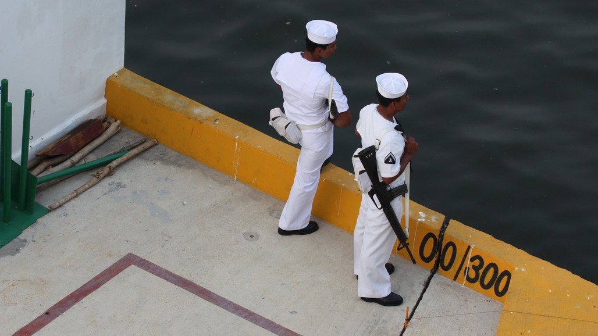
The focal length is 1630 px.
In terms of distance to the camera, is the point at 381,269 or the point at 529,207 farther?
the point at 529,207

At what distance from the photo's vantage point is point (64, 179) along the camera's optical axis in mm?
13947

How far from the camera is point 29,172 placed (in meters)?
13.2

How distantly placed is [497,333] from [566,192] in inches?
316

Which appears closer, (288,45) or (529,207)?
(529,207)

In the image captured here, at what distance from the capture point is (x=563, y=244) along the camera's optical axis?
18077 millimetres

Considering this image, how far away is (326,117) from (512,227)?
20.1 ft

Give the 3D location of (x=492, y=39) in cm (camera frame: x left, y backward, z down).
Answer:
(-276, -2330, -184)

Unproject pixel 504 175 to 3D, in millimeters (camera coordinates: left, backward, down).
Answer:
(-2433, -19353, 93)

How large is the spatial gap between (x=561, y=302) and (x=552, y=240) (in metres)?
6.59

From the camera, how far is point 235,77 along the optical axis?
2188 centimetres

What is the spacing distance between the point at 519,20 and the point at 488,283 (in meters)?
12.0

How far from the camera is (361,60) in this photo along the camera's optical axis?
74.1 feet

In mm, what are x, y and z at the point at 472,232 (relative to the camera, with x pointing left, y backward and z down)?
(-1367, -12844, 511)

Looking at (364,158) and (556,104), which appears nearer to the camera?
(364,158)

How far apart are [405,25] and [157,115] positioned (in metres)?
9.51

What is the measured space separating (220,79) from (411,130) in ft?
9.54

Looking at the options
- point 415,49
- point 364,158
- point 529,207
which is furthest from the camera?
point 415,49

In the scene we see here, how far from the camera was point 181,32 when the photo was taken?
23.2 metres

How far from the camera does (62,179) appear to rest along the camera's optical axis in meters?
13.9

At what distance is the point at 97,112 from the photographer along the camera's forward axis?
600 inches

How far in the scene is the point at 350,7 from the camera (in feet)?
79.5

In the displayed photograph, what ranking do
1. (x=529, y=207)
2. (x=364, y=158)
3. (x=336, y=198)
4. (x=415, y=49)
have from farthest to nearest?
1. (x=415, y=49)
2. (x=529, y=207)
3. (x=336, y=198)
4. (x=364, y=158)
